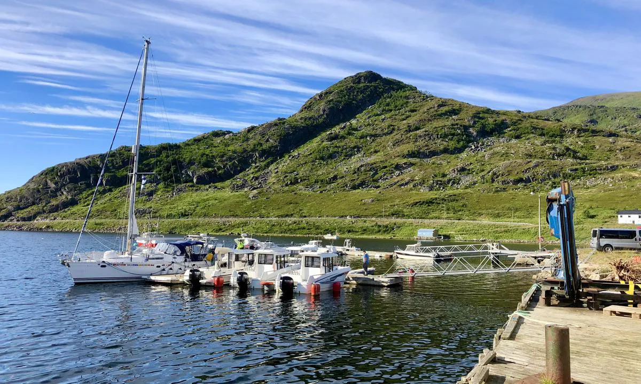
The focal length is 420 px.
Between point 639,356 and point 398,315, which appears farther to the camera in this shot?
point 398,315

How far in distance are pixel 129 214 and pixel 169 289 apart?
1482 centimetres

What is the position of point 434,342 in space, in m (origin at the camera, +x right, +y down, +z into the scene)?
(7.09, 9.34, 26.33)

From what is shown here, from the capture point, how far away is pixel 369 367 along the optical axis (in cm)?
2195

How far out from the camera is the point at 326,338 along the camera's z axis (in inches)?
1091

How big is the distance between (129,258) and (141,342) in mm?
28923

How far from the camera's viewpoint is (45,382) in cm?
2022

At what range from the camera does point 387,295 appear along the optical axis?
143 ft

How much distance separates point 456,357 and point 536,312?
6.63m

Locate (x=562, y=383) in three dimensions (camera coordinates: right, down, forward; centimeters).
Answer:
(737, 584, 1291)

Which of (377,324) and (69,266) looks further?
(69,266)

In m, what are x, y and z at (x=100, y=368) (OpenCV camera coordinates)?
(-11.46, 9.23, 22.08)

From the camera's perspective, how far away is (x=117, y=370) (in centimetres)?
2172

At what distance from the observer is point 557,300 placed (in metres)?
28.9

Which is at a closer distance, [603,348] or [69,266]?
[603,348]

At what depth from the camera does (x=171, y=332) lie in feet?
95.6

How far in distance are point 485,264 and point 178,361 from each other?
58956mm

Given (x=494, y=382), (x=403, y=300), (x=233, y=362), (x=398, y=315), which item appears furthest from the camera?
(x=403, y=300)

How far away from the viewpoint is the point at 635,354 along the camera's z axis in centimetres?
1723

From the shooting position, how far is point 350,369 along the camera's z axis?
21766 millimetres

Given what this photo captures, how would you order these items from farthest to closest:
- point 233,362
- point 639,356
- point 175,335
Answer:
point 175,335 → point 233,362 → point 639,356

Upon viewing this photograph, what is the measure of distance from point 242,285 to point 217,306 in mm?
7824

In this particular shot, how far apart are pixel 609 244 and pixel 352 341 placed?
5214cm
